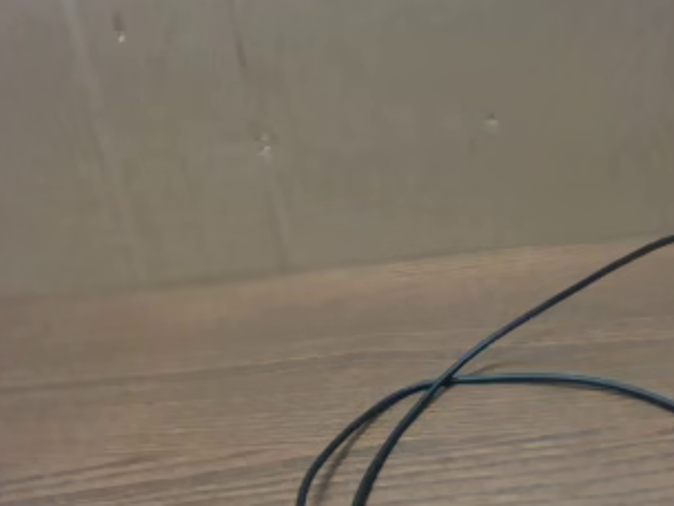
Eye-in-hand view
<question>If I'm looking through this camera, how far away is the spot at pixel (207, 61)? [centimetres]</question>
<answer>About 60.6 cm.</answer>
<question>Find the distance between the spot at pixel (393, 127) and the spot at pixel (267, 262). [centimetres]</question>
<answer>About 17.1 cm.</answer>
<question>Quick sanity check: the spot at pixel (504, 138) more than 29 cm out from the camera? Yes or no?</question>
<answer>Yes.</answer>
